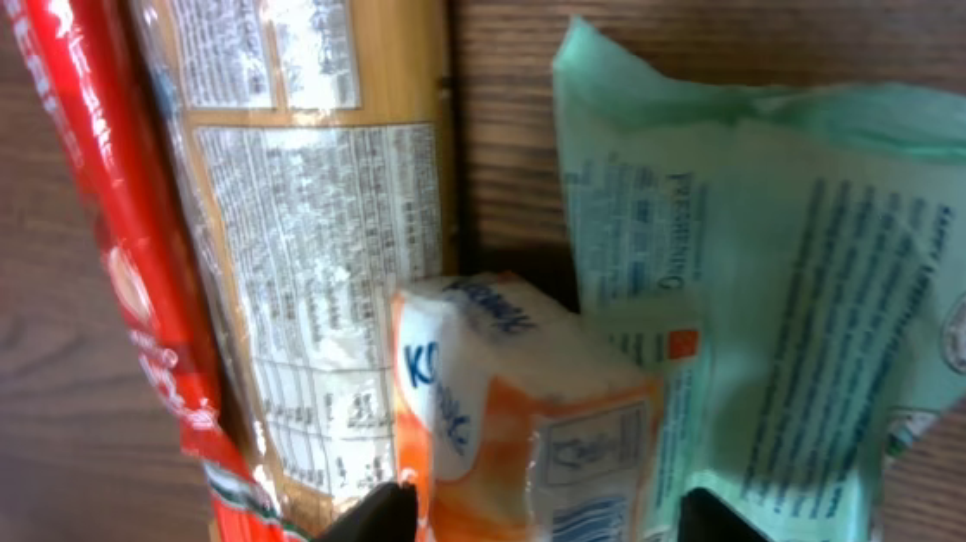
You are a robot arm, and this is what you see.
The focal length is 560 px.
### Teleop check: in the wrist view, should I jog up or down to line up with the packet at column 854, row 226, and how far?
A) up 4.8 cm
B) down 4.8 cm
A)

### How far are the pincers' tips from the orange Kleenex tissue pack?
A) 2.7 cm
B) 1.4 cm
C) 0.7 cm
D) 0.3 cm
A)

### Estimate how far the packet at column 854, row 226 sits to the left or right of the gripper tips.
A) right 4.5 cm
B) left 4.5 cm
A)

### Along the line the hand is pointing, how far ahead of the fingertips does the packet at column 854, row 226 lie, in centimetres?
0.7 cm

